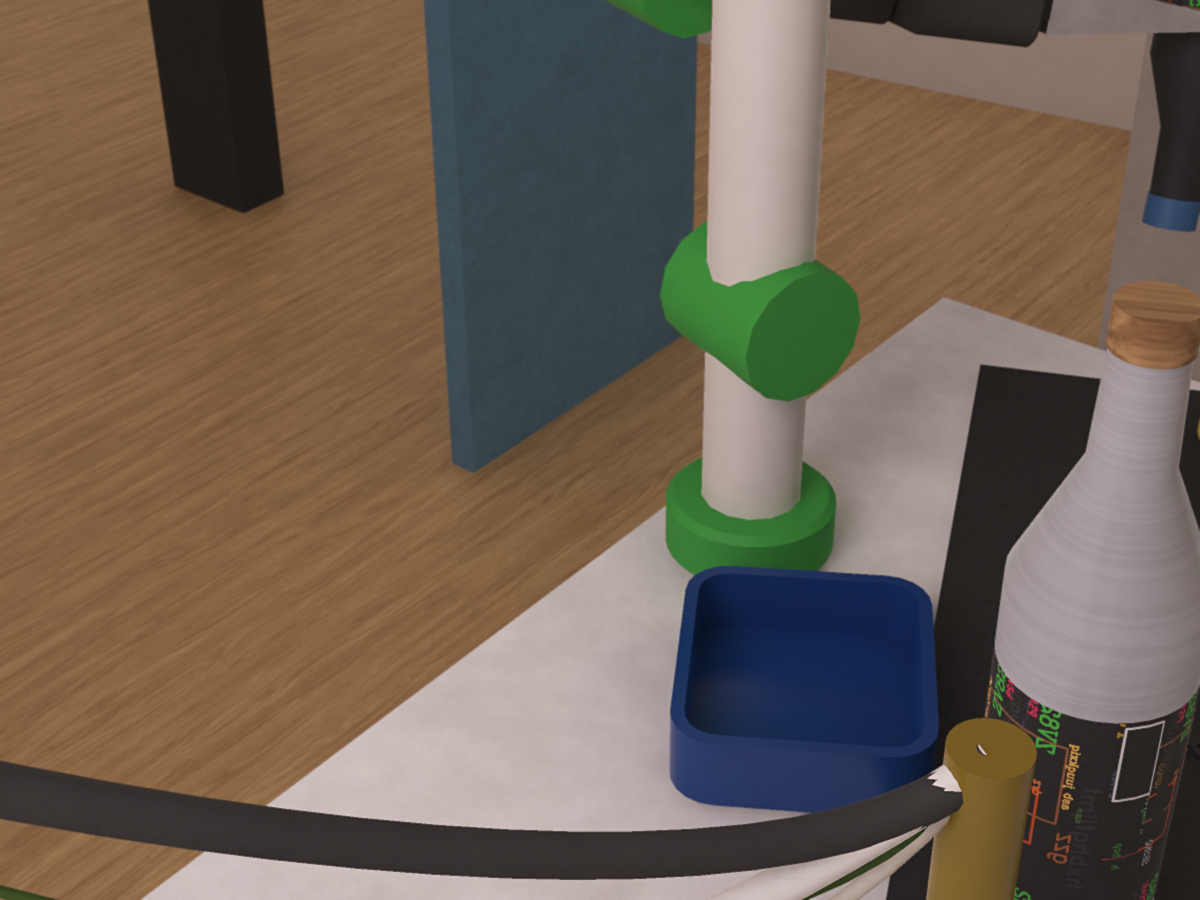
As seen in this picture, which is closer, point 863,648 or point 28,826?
point 863,648

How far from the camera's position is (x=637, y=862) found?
0.518 meters

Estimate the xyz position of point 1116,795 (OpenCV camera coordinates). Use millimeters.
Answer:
(191, 128, 692)

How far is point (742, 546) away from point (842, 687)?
9.7 centimetres

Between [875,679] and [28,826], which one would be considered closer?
[875,679]

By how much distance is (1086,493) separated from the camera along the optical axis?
0.653m

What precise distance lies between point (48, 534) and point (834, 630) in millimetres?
1899

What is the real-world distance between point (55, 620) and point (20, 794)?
2.112m

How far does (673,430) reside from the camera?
2.839 metres

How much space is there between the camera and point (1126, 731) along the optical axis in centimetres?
67.5

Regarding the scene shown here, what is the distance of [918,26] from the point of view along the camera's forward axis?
950mm

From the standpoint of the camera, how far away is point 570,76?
2.600 meters

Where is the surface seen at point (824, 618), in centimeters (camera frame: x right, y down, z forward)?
(11.3, 8.5, 94.6)

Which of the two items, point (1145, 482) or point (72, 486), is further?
point (72, 486)

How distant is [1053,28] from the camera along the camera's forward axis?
3.148ft

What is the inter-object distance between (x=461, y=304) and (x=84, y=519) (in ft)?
2.036

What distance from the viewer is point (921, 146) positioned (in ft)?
12.160
